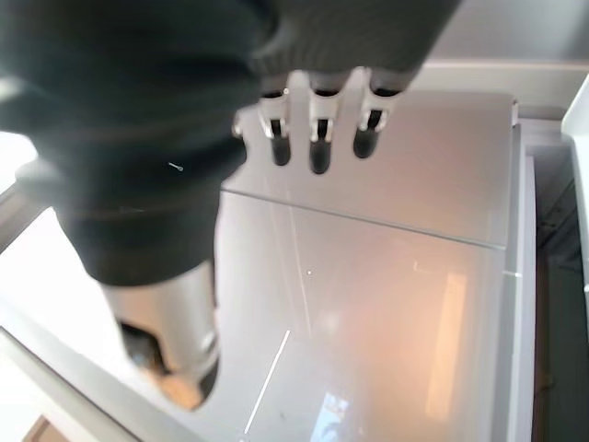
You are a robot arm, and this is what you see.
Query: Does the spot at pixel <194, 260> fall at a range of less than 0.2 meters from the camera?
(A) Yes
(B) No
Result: (A) Yes
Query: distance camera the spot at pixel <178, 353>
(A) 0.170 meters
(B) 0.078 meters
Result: (B) 0.078 meters
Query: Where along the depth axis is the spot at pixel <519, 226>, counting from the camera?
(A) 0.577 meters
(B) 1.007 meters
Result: (A) 0.577 meters
